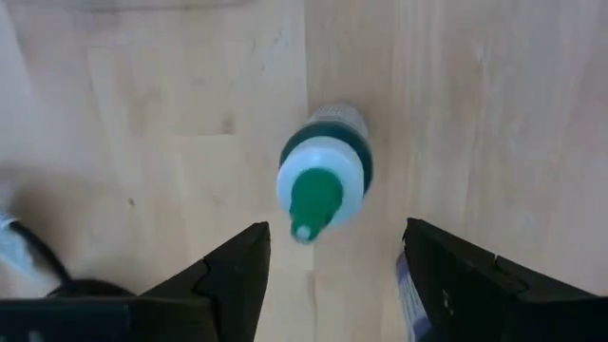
How should the jaws travel relative to themselves to get to the green-capped food coloring bottle at (323,185)? In cm, please.

0.5 centimetres left; 2.0 centimetres up; 0.9 centimetres back

